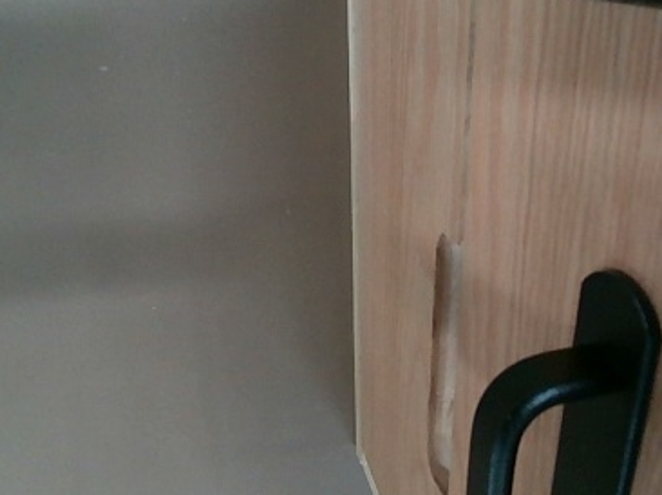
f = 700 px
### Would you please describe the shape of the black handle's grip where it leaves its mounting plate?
The grip comes out from the plate and bends round in a smooth curve.

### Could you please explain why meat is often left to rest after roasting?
Resting lets the meat hold on to more of its juices when it is sliced.

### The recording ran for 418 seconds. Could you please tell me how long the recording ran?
418 seconds

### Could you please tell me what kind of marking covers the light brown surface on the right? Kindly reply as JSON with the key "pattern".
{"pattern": "wood grain"}

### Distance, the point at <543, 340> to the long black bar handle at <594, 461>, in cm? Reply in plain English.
That's roughly 4.0 cm.

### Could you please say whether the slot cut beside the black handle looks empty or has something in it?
The slot looks empty.

